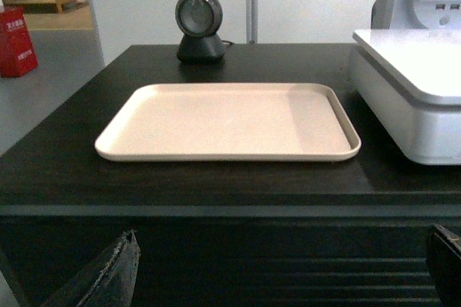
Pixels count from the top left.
1. What is the projected distance from the fingertips to the beige tray along the approach direction (inches)? Leave out the unit.
14.2
2. How much lateral travel brings the tool tip in line with the beige tray (inches)? Leave out the unit. Count right as positive.
-1.4
